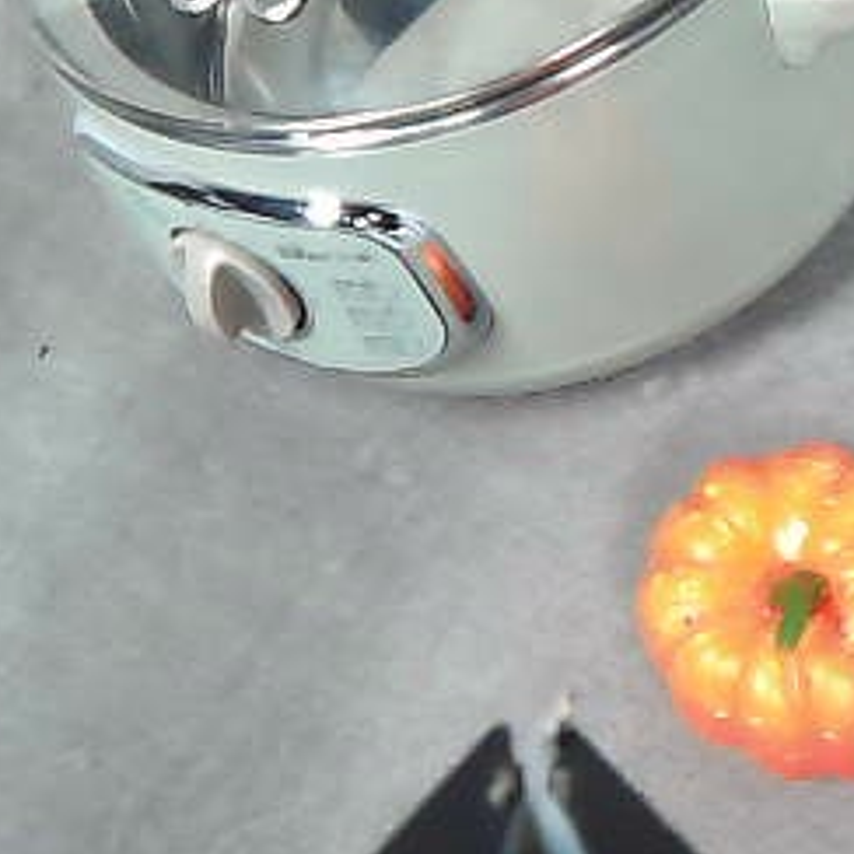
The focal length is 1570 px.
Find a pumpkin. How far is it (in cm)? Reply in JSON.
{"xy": [810, 603], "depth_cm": 36.2}
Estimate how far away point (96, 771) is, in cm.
45.7
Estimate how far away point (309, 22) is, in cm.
51.3
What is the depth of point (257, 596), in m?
0.47
